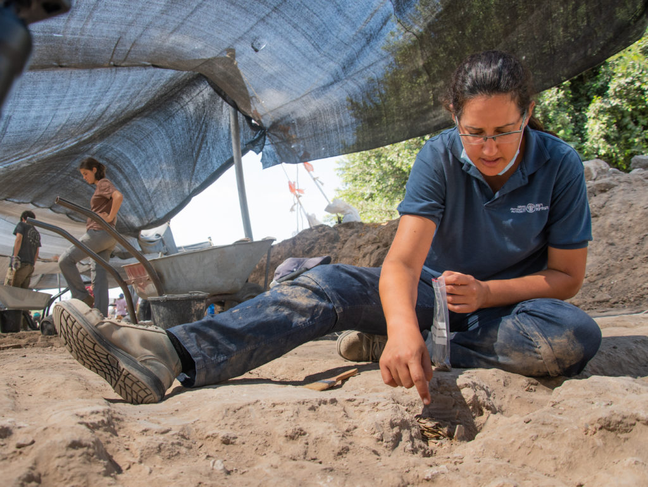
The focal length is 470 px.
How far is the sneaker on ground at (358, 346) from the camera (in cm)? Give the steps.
Opposite edges: (336, 343), (382, 351)
Real size parallel to the image plane ~ 19.5 cm
Size in the image = sqrt((382 - 336)**2 + (351 - 343)**2) = 47 px
Depth = focal length * real size / size in the image = 470 * 19.5 / 47 = 195.0 cm
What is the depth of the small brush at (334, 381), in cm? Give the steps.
Opposite edges: (304, 388), (358, 370)
Real size parallel to the image plane ~ 19.2 cm
Size in the image = sqrt((358 - 304)**2 + (388 - 370)**2) = 57 px
Depth = focal length * real size / size in the image = 470 * 19.2 / 57 = 158.3 cm
